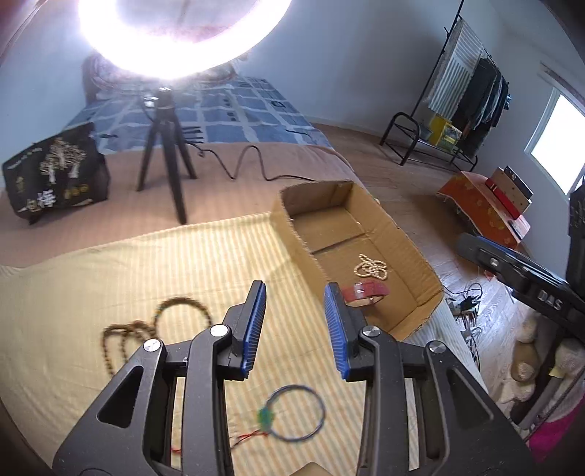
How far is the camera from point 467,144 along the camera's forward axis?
1715mm

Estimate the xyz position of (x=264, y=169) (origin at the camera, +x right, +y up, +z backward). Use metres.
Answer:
(-0.060, 0.131, -0.467)

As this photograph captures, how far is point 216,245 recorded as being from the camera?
1.005 feet

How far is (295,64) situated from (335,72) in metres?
0.333

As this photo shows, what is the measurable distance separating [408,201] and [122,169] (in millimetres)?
1387

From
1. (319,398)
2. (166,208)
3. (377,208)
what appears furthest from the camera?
(377,208)

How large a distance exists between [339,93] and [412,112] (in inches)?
24.17

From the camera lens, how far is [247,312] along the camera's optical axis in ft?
0.288

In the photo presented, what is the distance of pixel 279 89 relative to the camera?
4.628 feet

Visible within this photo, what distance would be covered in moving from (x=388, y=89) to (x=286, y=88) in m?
0.943

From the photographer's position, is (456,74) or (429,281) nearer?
(429,281)

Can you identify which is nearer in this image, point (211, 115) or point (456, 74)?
point (211, 115)

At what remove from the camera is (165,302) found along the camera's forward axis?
9.06 inches

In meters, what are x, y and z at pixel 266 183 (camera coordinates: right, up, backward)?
(-0.052, 0.094, -0.437)

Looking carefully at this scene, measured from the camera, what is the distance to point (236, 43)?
0.659ft

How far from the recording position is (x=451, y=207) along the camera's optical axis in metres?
1.349

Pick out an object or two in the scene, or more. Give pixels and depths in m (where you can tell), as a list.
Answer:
- striped yellow cloth [91,278]
- red strap [365,293]: 0.252 m
- pearl necklace [371,268]
- green pendant [265,419]: 0.175 m
- black tripod [171,156]: 0.274 m
- open cardboard box [292,234]: 0.284 m

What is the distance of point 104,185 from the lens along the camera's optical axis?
0.290m
